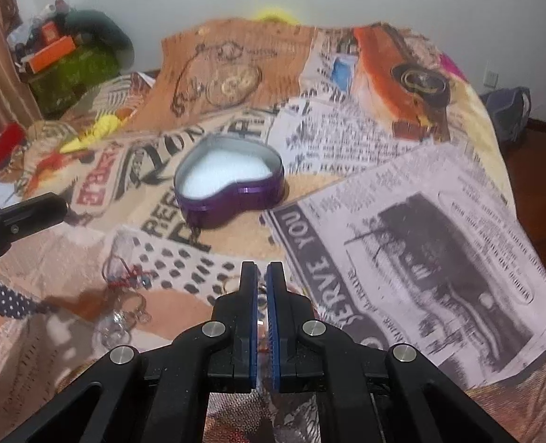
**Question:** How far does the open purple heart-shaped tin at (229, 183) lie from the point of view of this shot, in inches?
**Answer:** 9.3 inches

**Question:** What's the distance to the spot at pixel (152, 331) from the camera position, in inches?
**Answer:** 6.8 inches

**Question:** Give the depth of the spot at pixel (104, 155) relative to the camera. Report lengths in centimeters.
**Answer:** 35.7 centimeters

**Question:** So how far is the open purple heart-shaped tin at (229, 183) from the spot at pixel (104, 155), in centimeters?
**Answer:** 24.4 centimeters

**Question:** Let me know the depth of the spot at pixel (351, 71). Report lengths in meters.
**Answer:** 0.562 meters

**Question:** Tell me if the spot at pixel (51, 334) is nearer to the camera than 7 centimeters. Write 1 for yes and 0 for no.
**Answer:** 0

